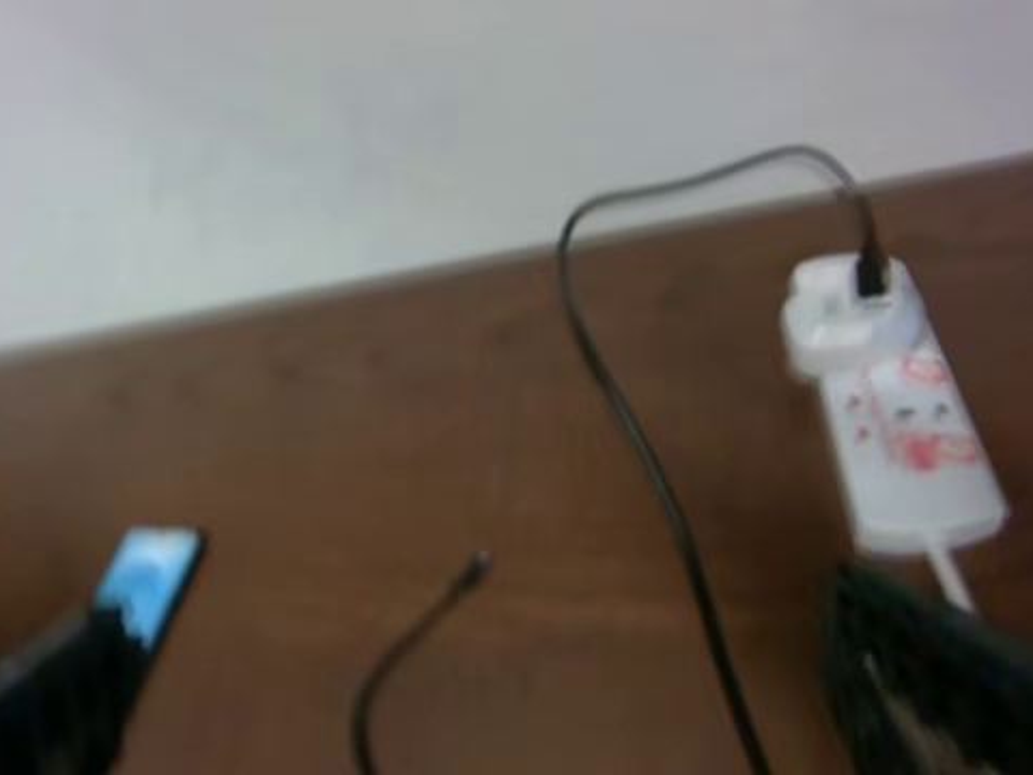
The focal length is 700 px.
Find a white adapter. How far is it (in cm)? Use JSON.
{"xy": [924, 498], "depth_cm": 33.8}
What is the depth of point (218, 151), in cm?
59.1
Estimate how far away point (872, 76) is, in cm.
48.1
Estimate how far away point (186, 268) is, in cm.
69.4
